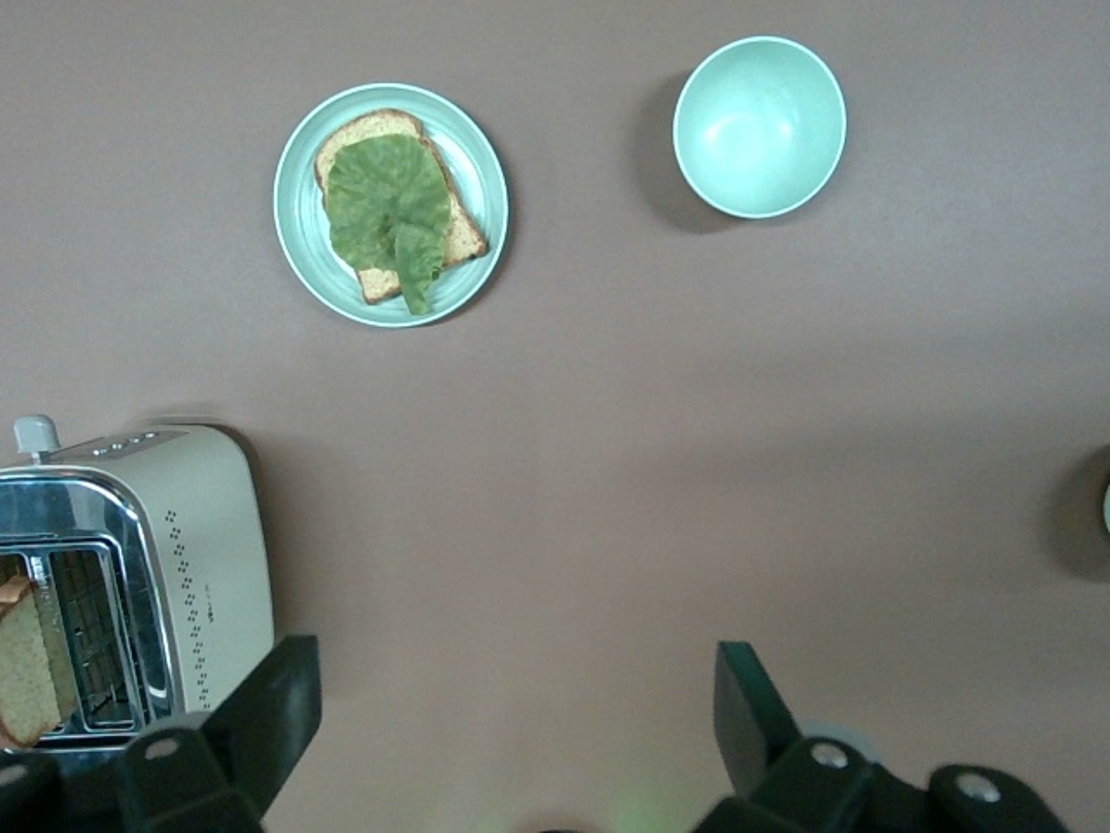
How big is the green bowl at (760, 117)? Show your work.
Actual size: about 13.5 cm
Edges: (759, 37), (759, 217)
Size in the image = 217 - 37 = 180 px
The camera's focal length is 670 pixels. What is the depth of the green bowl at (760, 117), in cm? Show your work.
Distance from the camera = focal length * actual size / size in the image = 670 * 13.5 / 180 = 50.2 cm
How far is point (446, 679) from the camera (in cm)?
67.1
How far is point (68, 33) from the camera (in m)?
0.561
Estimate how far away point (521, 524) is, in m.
0.640
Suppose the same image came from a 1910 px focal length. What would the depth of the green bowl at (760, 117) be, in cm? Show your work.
Distance from the camera = focal length * actual size / size in the image = 1910 * 13.5 / 180 = 143.2 cm
